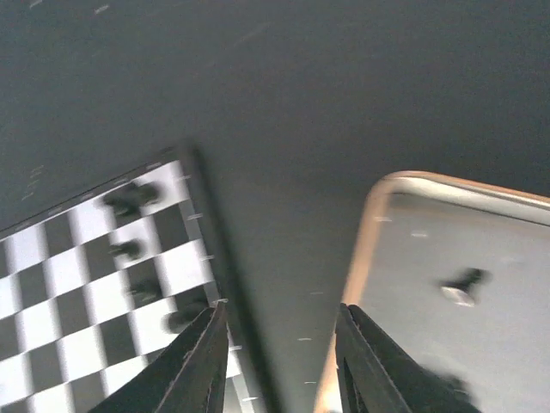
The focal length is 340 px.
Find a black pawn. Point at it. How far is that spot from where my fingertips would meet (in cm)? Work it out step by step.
Where the fingertips would meet: pixel (281, 324), depth ≈ 9.6 cm
Black pawn: pixel (178, 320), depth ≈ 23.3 cm
Ahead = object depth − fingertip depth = 23.3 − 9.6 = 13.7 cm
Right of the fingertips ≈ -6.8 cm
Down from the fingertips ≈ 4.5 cm
Straight-line distance = √(ahead² + right² + down²) = √(13.7² + (-6.8)² + 4.5²) = 15.9 cm
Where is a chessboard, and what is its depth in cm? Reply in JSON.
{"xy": [101, 271], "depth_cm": 25.3}
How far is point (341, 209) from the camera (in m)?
0.239
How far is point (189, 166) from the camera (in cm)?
25.4
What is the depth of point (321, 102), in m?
0.257
